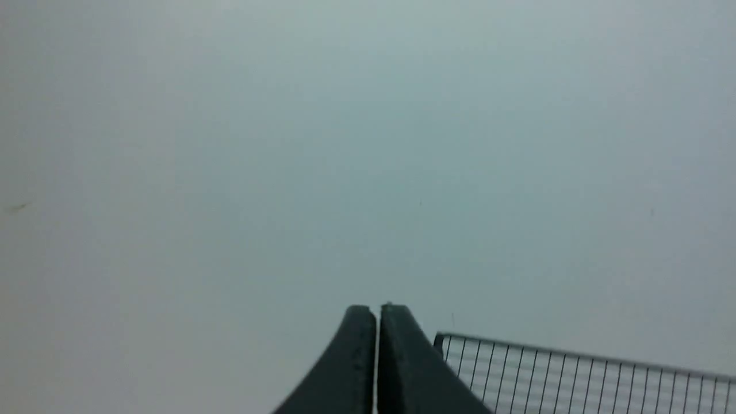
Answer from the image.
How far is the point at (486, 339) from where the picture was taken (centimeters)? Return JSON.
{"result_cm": 57.8}
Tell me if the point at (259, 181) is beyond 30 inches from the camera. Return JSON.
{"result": false}
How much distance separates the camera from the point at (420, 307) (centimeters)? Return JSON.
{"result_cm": 57.1}
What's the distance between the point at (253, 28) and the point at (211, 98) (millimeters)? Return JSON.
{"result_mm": 83}
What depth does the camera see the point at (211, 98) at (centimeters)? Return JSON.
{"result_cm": 53.8}
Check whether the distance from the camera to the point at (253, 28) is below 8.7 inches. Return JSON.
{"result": false}
